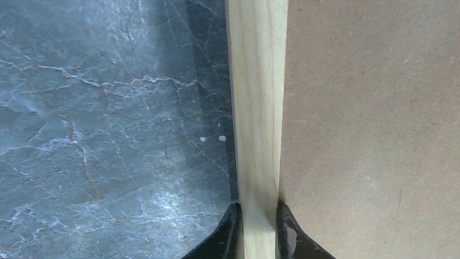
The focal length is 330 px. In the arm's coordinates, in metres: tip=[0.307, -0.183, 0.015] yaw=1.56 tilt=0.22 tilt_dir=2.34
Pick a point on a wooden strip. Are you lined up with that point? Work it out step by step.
Wooden strip: pixel (257, 4)
Spot straight below the gripper: (259, 211)
Offset right in the picture: about 0.001 m
Offset up in the picture: about 0.087 m
Picture right, in the arm's axes = (cos(yaw), sin(yaw)) = (cos(1.56), sin(1.56)) = (0.011, 1.000)
Picture up, in the arm's axes = (-sin(yaw), cos(yaw)) = (-1.000, 0.011)
Move = offset right * picture right + offset up * picture up = 0.001 * (0.011, 1.000) + 0.087 * (-1.000, 0.011) = (-0.087, 0.002) m
Target = tip + move = (0.307, -0.183) + (-0.087, 0.002) = (0.220, -0.181) m
Length of the move = sqrt((-0.087)^2 + 0.002^2) = 0.087 m
Lined up (within 0.02 m)? 0.087 >= 0.02, so no
